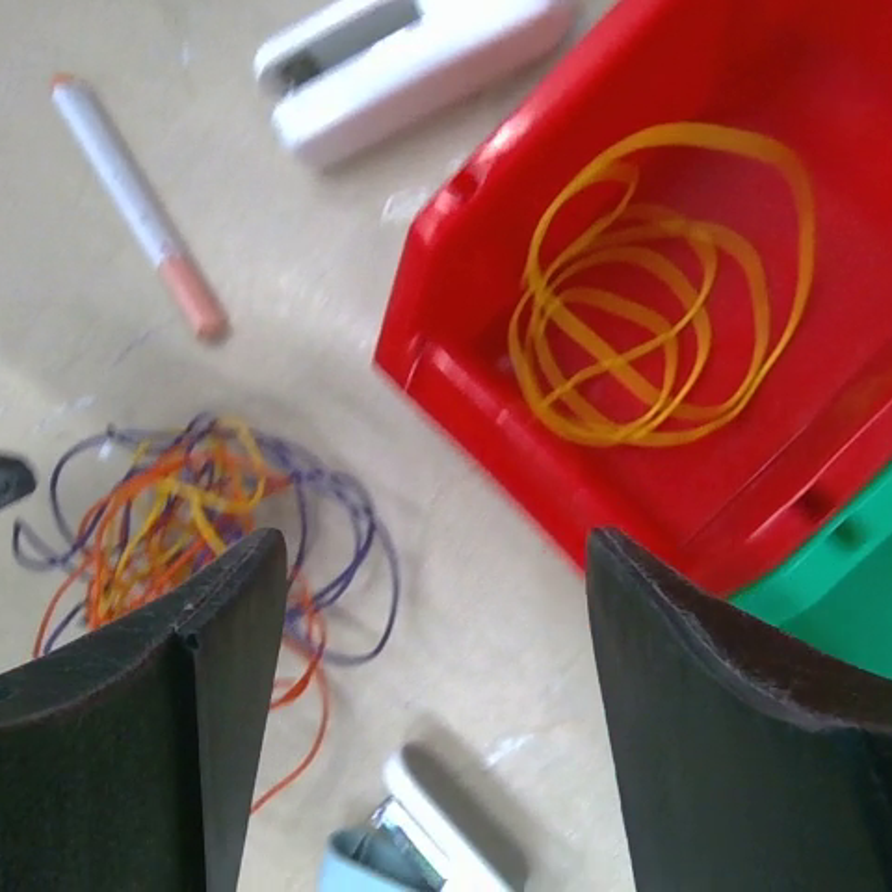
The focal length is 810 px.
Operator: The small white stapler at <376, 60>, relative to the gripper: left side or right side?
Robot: The answer is left.
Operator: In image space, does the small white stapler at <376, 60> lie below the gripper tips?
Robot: No.
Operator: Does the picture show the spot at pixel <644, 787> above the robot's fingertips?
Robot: No.
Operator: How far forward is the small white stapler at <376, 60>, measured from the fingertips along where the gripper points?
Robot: Close to 18.2 cm.
